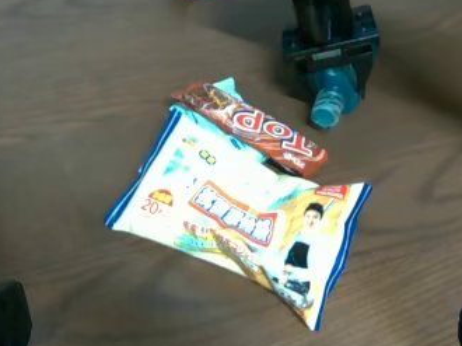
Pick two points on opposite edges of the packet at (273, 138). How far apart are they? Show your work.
Real span: about 16.9 cm
Edge pixels: (188, 87), (320, 167)
Apparent span = sqrt((320 - 188)^2 + (167 - 87)^2) = 154 px
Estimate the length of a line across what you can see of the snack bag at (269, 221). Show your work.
Real span: about 20.5 cm
Edge pixels: (147, 160), (345, 259)
Apparent span = sqrt((345 - 147)^2 + (259 - 160)^2) = 221 px
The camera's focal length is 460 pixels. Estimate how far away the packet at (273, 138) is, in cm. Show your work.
Depth = focal length * real span / apparent span = 460 * 16.9 / 154 = 50.5 cm
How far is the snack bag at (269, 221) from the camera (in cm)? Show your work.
Depth = focal length * real span / apparent span = 460 * 20.5 / 221 = 42.7 cm
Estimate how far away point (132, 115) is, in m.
0.533
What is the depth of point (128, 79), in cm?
57.1
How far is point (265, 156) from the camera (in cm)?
47.5
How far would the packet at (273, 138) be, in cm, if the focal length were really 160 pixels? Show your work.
Depth = focal length * real span / apparent span = 160 * 16.9 / 154 = 17.6 cm
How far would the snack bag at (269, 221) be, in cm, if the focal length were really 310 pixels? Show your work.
Depth = focal length * real span / apparent span = 310 * 20.5 / 221 = 28.8 cm
